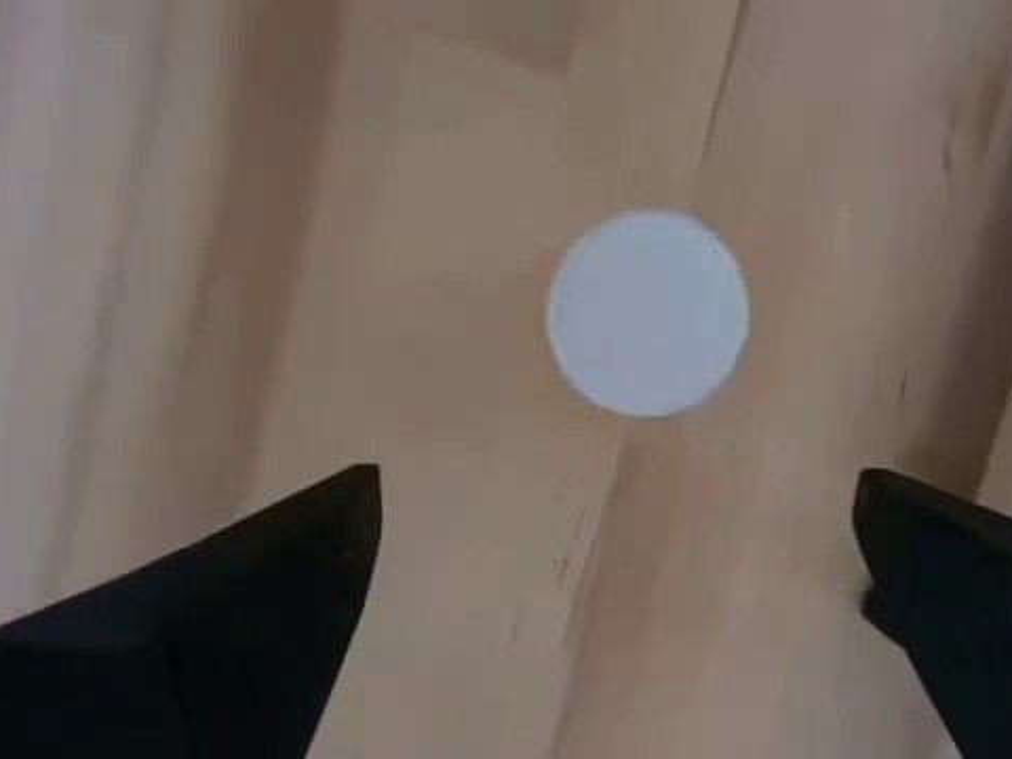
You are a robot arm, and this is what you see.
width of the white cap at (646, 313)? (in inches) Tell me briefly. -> From the image, the width of the white cap at (646, 313) is estimated at 1.7 inches.
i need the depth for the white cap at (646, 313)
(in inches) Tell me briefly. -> Measured from the camera, the white cap at (646, 313) is 5.7 inches away.
